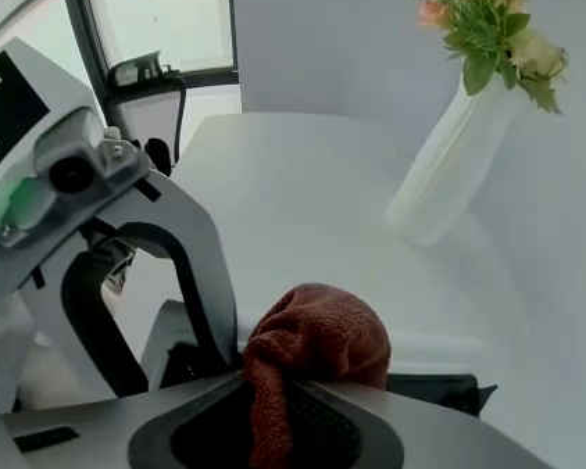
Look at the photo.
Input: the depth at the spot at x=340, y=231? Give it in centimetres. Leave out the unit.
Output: 30
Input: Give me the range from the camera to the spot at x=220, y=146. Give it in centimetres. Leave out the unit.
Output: 46
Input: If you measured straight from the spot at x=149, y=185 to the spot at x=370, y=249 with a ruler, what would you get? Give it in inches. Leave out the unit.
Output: 10
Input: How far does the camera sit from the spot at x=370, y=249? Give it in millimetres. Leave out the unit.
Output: 283
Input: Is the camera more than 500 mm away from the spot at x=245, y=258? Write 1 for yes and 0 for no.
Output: 0
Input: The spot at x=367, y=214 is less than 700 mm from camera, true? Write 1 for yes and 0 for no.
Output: 1
